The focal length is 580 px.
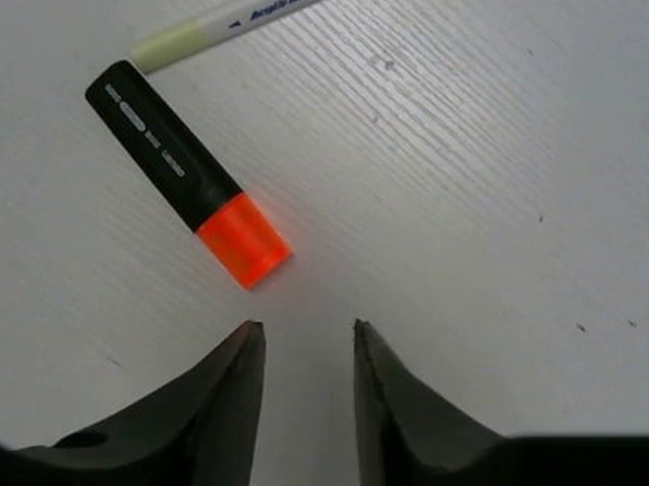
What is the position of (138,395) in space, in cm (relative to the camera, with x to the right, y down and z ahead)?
(-8.6, 7.0, 26.5)

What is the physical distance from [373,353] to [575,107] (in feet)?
0.553

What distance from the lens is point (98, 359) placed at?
0.263 meters

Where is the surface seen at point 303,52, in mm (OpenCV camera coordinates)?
(-8, -79, 243)

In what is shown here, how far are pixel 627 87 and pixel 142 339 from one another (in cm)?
23.4

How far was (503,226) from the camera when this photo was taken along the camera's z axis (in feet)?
0.810

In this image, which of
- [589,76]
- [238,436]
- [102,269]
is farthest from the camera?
[102,269]

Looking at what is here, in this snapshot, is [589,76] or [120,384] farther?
[120,384]

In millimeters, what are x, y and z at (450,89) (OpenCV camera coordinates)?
(52, -63, 241)

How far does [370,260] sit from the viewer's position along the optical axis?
0.252 metres

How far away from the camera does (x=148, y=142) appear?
0.238m

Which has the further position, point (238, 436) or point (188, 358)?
point (188, 358)

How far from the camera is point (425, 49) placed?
240 mm

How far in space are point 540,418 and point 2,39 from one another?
0.941 ft

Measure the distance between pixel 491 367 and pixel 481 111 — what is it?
0.111 meters

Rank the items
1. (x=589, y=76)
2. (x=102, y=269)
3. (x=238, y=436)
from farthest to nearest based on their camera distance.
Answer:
(x=102, y=269) → (x=589, y=76) → (x=238, y=436)

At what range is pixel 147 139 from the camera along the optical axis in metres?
0.238

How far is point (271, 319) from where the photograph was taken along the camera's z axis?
0.843 feet

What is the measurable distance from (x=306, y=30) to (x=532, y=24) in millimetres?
92

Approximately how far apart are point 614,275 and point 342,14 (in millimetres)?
160

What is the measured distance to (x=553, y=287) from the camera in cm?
24.9

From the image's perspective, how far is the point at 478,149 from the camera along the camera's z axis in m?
0.244
